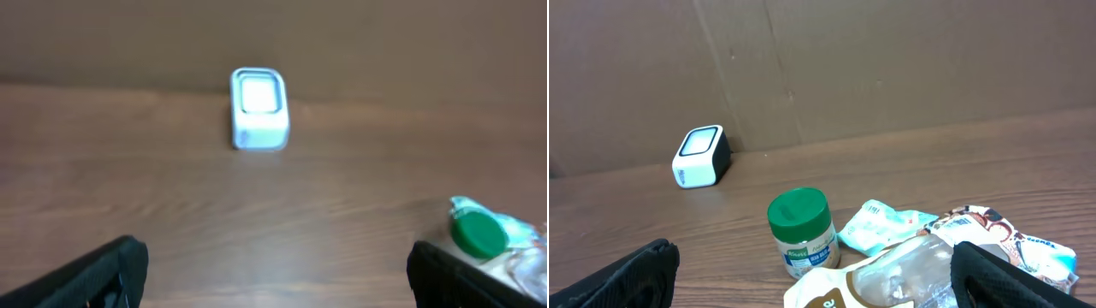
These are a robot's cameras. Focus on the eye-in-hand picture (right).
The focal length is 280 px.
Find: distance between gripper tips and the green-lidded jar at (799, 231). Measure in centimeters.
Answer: approximately 18.1 centimetres
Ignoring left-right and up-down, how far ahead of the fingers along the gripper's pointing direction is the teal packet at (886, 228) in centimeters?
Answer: approximately 18.8 centimetres
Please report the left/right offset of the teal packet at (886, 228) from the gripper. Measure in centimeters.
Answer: right 7.6 centimetres
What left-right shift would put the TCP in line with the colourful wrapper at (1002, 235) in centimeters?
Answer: right 15.7 centimetres
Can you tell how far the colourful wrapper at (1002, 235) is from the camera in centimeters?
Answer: approximately 23.8 centimetres
